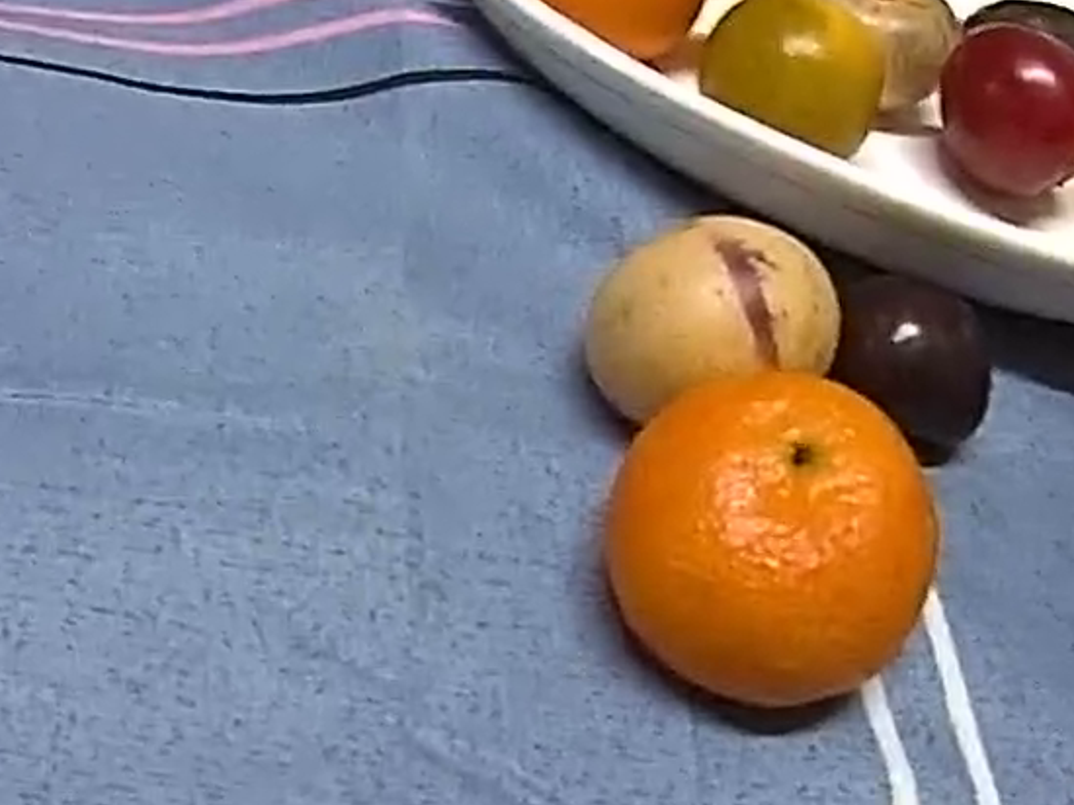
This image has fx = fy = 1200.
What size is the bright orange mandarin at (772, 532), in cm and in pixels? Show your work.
Real size: about 4.3 cm
Endpoints: (714, 694), (828, 381)
Size in the image = sqrt((828 - 714)^2 + (694 - 381)^2) = 333 px
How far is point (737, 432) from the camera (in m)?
0.144
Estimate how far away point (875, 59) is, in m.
0.212
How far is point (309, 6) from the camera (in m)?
0.252
